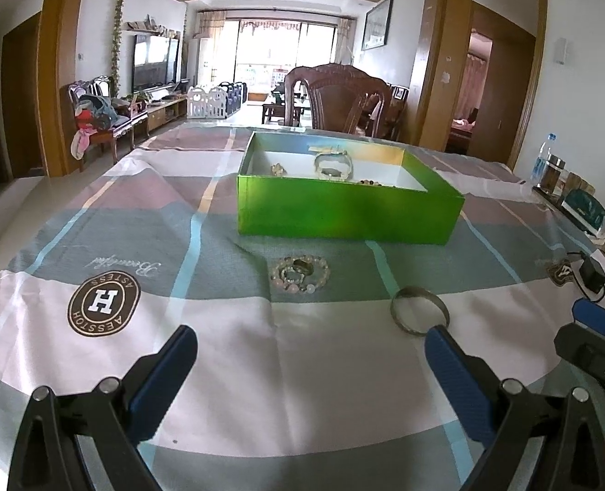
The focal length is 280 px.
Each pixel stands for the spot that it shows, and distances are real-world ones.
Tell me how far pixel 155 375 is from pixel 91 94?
345.0 cm

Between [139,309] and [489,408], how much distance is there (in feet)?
0.81

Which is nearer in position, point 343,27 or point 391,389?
point 391,389

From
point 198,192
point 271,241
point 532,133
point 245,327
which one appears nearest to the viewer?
point 245,327

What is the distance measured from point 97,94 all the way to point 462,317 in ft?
12.71

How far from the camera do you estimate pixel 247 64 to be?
4878mm

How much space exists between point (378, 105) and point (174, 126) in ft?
12.35

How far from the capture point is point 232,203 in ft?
1.23

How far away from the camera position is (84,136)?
2.07 m

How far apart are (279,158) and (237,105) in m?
5.22

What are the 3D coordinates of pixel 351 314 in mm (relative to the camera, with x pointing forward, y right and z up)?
(238, 43, -60)

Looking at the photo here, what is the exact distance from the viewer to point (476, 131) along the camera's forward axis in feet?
9.12

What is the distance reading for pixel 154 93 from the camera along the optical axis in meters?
3.53

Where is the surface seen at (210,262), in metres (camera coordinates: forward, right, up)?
(0.270, -0.091, -0.017)

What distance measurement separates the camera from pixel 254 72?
4.98 m

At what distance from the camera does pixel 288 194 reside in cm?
28.8

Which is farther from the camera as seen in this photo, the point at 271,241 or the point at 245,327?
the point at 271,241

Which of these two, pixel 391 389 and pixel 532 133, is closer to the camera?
pixel 391 389

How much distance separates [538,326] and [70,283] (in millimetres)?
523

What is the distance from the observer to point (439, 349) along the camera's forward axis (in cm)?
9.3

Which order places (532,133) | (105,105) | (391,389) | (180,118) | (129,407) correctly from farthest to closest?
(180,118)
(105,105)
(532,133)
(391,389)
(129,407)

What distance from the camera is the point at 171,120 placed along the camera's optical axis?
13.011 feet

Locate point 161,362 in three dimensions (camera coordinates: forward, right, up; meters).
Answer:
(0.079, -0.047, -0.038)
